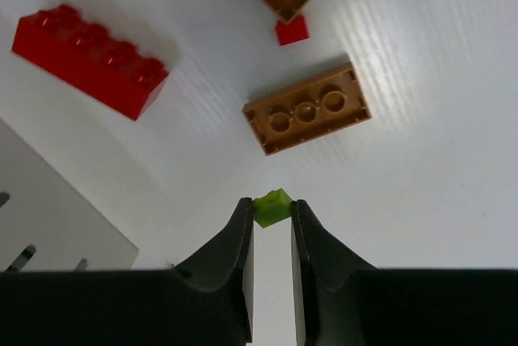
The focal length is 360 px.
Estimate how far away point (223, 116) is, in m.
0.210
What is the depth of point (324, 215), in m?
0.246
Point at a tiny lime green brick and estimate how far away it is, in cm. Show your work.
Location: (272, 206)
Edge pixels: (266, 194), (278, 221)
Span in the image = √((278 - 266)² + (221 - 194)²) = 30 px
True span ≈ 1.2 cm
Depth = focal length · true span / span in the image = 360 · 1.2 / 30 = 14.4 cm
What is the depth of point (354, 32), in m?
0.181
